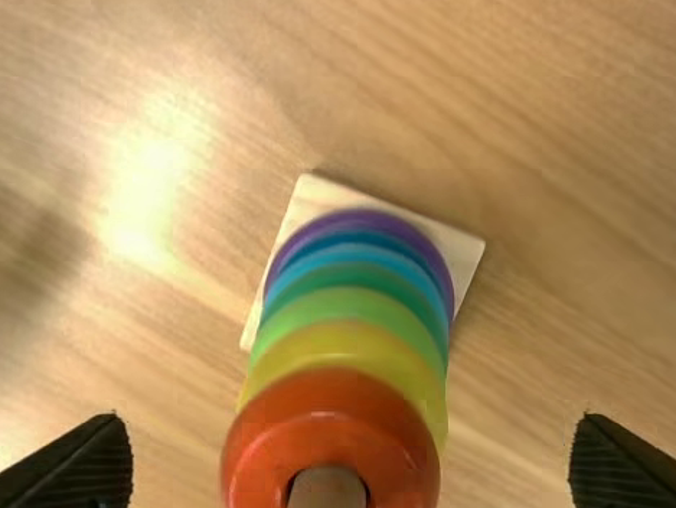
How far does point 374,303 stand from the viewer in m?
0.165

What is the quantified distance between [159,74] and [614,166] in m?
0.205

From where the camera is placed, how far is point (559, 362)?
263mm

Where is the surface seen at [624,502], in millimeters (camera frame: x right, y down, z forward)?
(40, 34, 76)

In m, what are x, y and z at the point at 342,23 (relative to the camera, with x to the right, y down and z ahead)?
(0.002, -0.098, 0.236)

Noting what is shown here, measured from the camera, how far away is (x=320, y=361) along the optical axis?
139 mm

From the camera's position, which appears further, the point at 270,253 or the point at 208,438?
the point at 208,438

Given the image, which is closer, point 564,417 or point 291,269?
point 291,269

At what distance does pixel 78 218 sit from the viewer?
0.262 meters

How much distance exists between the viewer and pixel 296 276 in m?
0.186

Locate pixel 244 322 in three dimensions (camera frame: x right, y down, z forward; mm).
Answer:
(-44, 32, 268)

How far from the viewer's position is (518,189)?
0.809ft

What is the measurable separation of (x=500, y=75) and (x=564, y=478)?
0.643 ft

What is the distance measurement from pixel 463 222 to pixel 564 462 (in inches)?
5.14

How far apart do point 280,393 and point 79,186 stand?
179mm

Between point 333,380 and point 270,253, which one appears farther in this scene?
point 270,253

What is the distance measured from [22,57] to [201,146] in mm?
89

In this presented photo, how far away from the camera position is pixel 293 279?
185 millimetres

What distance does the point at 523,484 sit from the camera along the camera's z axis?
277 millimetres

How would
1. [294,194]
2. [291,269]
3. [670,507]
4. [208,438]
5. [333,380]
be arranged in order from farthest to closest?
[208,438] > [294,194] > [291,269] > [333,380] > [670,507]

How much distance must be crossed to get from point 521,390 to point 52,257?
0.760ft

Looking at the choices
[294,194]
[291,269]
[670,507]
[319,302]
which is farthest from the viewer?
[294,194]

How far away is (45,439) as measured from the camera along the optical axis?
288 mm
